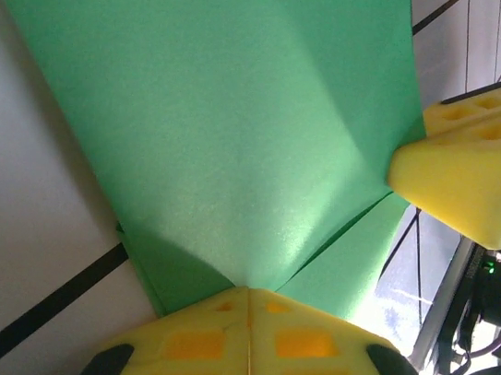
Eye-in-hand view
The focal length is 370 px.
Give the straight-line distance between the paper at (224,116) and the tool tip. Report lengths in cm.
5 cm in a straight line.
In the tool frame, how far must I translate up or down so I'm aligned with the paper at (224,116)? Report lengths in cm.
It's 5 cm up.
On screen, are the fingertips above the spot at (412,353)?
Yes.
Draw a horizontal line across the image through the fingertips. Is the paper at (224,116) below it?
No.
